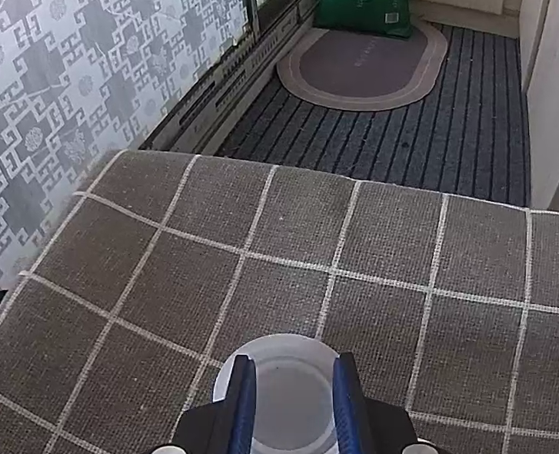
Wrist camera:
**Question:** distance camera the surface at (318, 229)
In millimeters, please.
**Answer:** Around 162 mm.

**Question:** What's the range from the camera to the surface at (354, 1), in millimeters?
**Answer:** About 1141 mm.

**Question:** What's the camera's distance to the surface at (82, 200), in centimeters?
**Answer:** That's 16.7 cm.

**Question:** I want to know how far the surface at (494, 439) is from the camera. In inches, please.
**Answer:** Depth: 4.7 in.

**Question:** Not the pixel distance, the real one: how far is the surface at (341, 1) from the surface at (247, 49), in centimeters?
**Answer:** Roughly 37.5 cm in a straight line.

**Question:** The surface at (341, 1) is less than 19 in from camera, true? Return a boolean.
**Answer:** false

